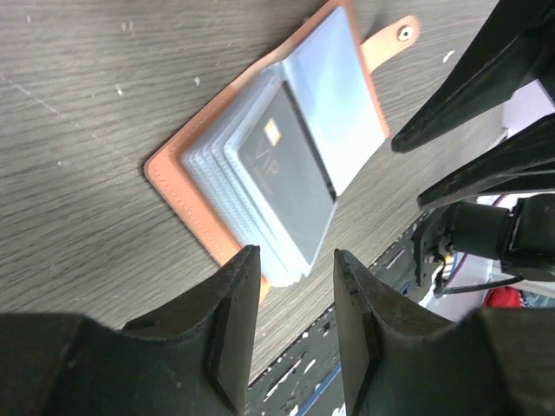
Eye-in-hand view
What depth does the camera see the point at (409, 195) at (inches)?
That's 14.1 in.

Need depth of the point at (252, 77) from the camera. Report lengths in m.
Looks like 0.182 m.

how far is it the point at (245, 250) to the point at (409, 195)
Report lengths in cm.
Best guess: 26.0 cm.

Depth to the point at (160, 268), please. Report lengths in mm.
It's about 165 mm away.

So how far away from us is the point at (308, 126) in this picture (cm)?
About 20.3 cm.

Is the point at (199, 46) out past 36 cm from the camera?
No

